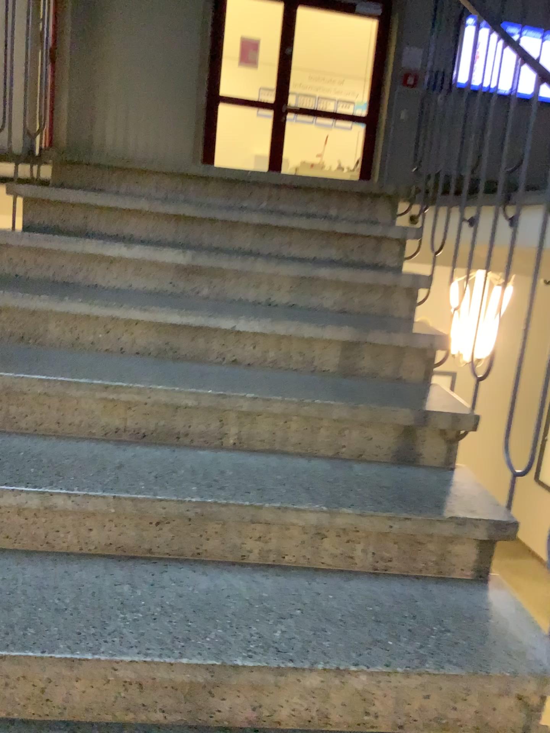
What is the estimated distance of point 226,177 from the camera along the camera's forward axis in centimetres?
269

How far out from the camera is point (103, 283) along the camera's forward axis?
7.00 feet

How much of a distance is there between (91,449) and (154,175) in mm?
1552

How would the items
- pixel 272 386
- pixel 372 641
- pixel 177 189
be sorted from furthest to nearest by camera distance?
pixel 177 189 → pixel 272 386 → pixel 372 641

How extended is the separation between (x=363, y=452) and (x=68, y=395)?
80cm

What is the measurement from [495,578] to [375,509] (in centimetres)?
38

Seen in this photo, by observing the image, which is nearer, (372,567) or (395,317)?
(372,567)

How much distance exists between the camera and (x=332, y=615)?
1234 millimetres

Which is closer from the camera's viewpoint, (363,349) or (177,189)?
(363,349)

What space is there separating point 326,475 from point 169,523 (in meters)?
0.40

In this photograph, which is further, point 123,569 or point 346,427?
point 346,427

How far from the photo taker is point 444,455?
1.69m

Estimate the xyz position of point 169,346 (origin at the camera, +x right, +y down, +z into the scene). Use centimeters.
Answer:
(-33, -4, 192)

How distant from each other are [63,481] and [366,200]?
1.73m

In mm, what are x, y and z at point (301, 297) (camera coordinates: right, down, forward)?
(94, -213, 2143)

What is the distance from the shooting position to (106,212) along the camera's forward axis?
8.01ft

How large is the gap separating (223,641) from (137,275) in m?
1.37

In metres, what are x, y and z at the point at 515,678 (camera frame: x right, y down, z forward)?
(0.45, 0.60, 1.14)

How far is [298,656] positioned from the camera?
3.63 feet

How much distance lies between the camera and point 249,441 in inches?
64.8

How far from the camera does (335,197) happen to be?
8.41ft

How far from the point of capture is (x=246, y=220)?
248cm

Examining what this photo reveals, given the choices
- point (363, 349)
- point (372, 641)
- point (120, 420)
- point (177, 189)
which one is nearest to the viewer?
point (372, 641)
